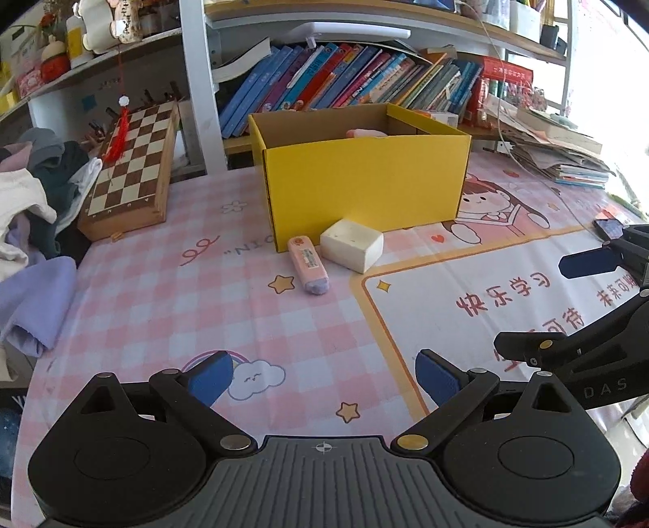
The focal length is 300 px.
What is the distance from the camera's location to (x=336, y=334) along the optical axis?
0.797 feet

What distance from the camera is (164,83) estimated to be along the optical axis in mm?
570

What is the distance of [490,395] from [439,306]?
0.19 m

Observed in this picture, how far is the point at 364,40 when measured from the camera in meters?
0.46

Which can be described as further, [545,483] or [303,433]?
[303,433]

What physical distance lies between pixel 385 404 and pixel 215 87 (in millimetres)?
570

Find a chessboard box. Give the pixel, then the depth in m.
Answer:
[129,170], 0.377 m

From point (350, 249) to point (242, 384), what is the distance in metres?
0.16

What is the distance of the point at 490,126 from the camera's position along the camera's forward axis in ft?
2.13

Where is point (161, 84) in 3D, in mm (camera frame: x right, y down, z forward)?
(-418, -500, 569)

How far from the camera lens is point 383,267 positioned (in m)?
0.30

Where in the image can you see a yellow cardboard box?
(361, 179)

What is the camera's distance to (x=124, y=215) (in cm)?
35.5

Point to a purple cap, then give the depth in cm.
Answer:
(307, 263), 28.3 cm

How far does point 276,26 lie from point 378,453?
833 millimetres

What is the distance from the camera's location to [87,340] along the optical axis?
0.769ft

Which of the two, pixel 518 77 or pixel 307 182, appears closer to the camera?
pixel 307 182

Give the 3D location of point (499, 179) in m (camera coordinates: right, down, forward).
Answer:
(0.329, -0.191, 0.483)

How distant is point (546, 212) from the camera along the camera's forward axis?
0.40 meters

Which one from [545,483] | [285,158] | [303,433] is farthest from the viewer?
[285,158]

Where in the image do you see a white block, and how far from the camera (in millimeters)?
[352, 243], 287 millimeters
